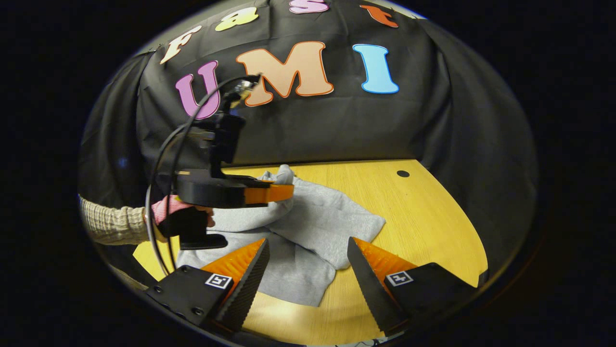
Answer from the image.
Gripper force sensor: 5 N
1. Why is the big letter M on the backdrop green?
The big letter M isn't green; it's a tan-orange colour.
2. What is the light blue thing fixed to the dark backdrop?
A letter I
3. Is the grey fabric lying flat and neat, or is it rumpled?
Rumpled
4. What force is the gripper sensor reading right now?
5 N
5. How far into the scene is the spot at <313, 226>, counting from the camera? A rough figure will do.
It's about 326 millimetres away.
